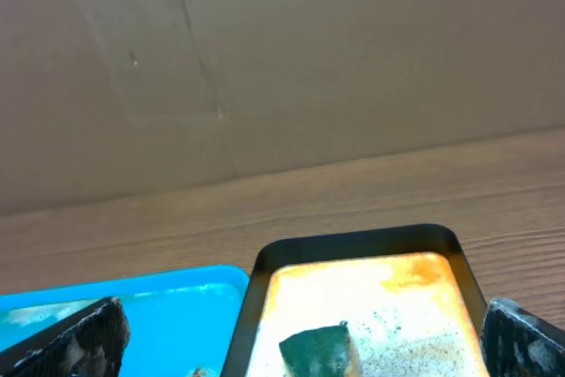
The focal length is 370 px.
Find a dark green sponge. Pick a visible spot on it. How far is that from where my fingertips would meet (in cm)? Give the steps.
Where the fingertips would meet: pixel (301, 318), depth ~ 9.5 cm
Dark green sponge: pixel (319, 354), depth ~ 26.1 cm
Forward = object depth - fingertip depth = 26.1 - 9.5 = 16.6 cm
Right of the fingertips ~ 1.3 cm
Down from the fingertips ~ 8.7 cm
Total distance = sqrt(forward**2 + right**2 + down**2) = sqrt(16.6**2 + 1.3**2 + 8.7**2) = 18.8 cm
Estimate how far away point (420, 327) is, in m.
0.292
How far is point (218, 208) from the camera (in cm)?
57.1
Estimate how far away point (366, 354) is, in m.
0.280
